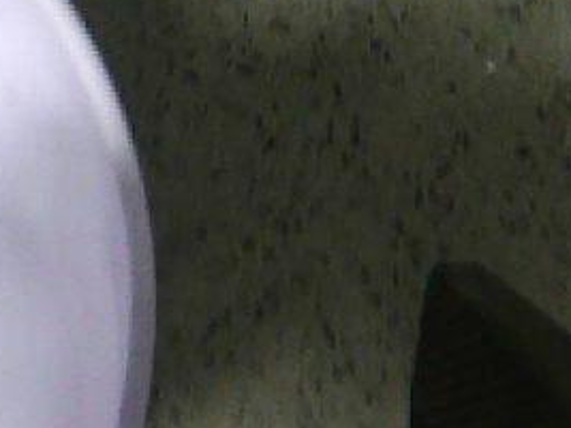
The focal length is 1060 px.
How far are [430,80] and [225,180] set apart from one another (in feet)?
0.135

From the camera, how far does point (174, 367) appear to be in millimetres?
190

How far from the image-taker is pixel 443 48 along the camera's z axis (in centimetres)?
19.5

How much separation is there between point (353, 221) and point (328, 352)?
0.023 m

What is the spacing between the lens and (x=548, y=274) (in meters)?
0.198

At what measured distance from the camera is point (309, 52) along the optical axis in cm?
19.3

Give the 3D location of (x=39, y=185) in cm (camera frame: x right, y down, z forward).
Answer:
(-3.7, -0.4, 15.9)

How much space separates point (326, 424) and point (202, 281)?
0.106ft

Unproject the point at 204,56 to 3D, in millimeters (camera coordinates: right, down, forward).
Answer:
(-14, -28, 191)

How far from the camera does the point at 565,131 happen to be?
198mm

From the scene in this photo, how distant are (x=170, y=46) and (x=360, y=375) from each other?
0.067 m

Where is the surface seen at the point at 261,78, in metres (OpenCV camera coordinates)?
(-0.004, -0.024, 0.192)

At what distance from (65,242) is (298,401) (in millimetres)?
59

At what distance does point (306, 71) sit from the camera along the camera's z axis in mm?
193

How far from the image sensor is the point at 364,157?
19.4 cm

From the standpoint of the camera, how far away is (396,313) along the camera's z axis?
195mm

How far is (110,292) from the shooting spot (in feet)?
0.452

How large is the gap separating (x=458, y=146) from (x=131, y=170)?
0.265 feet
